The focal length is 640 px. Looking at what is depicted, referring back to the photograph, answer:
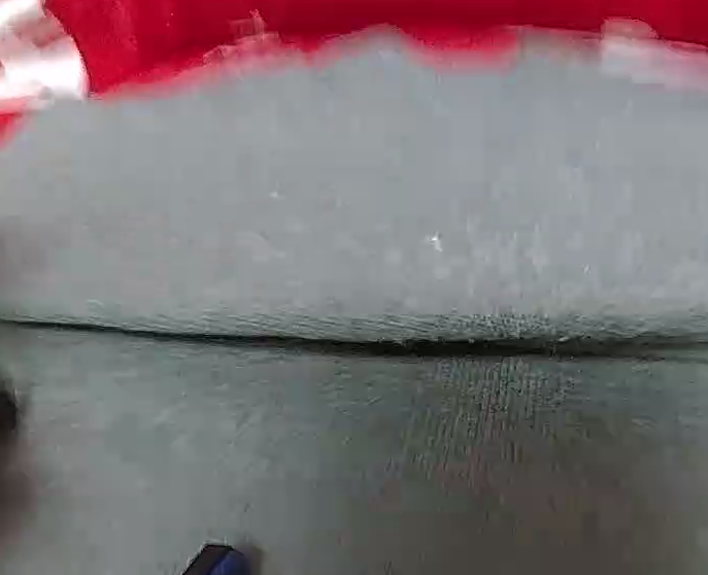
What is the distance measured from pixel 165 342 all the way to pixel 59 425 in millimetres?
36

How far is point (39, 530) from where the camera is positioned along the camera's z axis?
12.7 centimetres

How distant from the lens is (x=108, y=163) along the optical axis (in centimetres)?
25.0

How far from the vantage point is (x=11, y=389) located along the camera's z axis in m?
0.162

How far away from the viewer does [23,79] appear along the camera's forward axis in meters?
0.524

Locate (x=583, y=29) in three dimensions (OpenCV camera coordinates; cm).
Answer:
(12.6, -15.7, 33.8)

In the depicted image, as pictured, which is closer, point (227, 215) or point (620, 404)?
point (620, 404)

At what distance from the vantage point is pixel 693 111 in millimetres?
208

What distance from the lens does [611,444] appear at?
0.379ft

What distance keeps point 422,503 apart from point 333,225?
89 mm

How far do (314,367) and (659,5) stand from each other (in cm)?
29.6

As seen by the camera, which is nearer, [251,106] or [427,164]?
[427,164]

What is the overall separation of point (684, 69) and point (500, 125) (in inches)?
4.42

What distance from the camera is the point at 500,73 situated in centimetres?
25.7

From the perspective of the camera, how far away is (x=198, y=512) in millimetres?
123

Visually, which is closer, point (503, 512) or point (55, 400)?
point (503, 512)

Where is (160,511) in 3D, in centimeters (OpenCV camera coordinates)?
(-4.3, 4.5, 12.5)

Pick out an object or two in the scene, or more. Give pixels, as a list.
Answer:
- grey garment [493,208]
